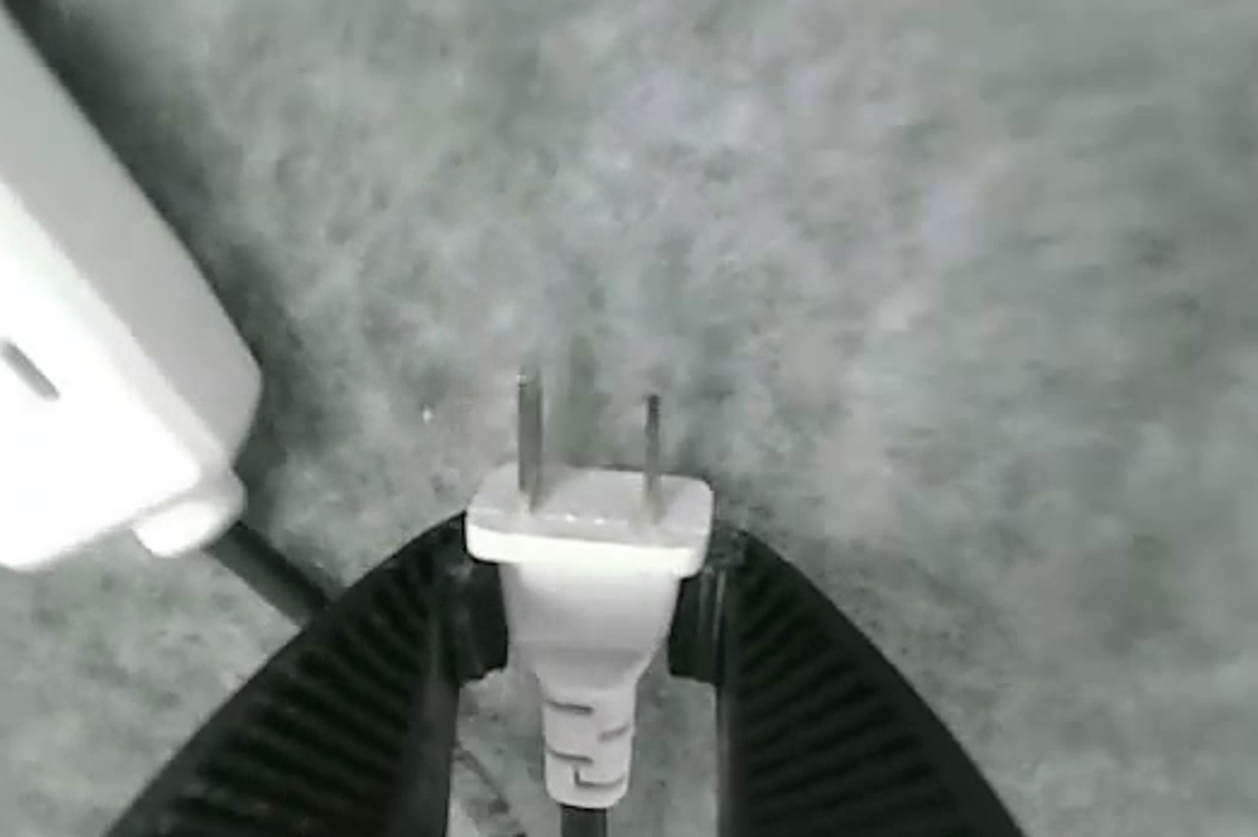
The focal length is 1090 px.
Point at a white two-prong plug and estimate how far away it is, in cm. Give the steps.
Position in the image: (592, 544)
Edges: (471, 554), (669, 621)
Apparent size = √((669 - 471)² + (621 - 554)²) = 209 px
Actual size ≈ 2.2 cm
Depth = focal length × actual size / apparent size = 1090 × 2.2 / 209 = 11.5 cm
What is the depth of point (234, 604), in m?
0.135
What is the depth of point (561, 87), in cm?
10.9
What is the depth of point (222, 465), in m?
0.109
